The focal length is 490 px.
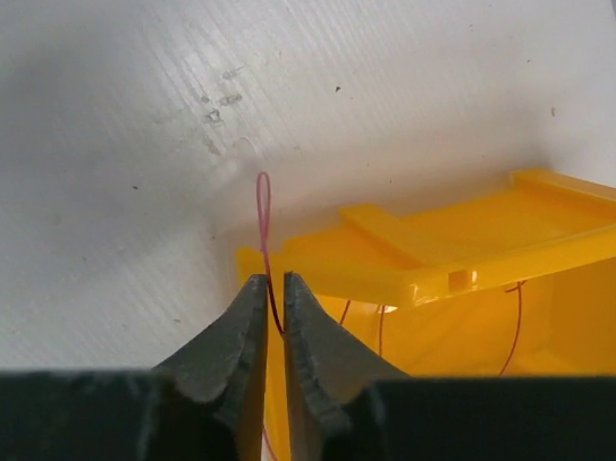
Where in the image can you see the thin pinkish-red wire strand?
(260, 193)

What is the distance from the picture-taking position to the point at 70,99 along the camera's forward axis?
17.2cm

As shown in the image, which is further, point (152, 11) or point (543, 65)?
point (543, 65)

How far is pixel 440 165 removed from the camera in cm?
23.7

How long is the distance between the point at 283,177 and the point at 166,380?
0.593 feet

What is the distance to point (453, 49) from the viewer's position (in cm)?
22.3

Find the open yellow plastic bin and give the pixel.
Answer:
[501,244]

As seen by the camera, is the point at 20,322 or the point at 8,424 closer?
the point at 8,424

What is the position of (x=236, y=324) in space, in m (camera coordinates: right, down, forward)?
(-0.015, 0.019, 0.099)

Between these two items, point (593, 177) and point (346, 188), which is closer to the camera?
point (346, 188)

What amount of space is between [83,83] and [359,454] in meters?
0.178

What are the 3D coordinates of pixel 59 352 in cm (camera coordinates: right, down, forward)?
(-10.4, 5.1, 19.6)

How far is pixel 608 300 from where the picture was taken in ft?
0.776

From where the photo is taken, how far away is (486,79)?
0.766ft

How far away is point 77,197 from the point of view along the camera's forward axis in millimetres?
182

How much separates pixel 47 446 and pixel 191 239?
17.8cm

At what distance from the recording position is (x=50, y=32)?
164 millimetres

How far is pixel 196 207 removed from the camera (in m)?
0.200

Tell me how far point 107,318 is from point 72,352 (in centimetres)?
2.0
